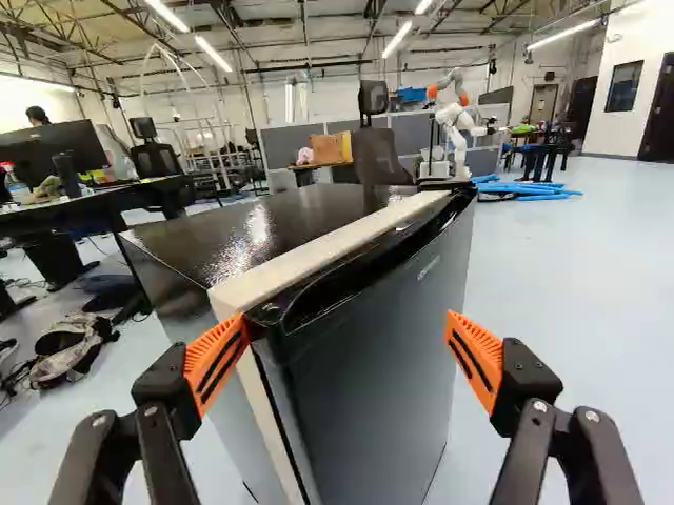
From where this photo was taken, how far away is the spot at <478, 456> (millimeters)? 747
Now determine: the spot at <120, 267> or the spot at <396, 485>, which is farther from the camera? spot at <120, 267>
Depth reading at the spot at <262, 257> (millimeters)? 248
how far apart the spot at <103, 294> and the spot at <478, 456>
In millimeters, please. 2697
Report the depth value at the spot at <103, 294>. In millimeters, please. 1989
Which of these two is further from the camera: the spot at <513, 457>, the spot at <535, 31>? spot at <535, 31>
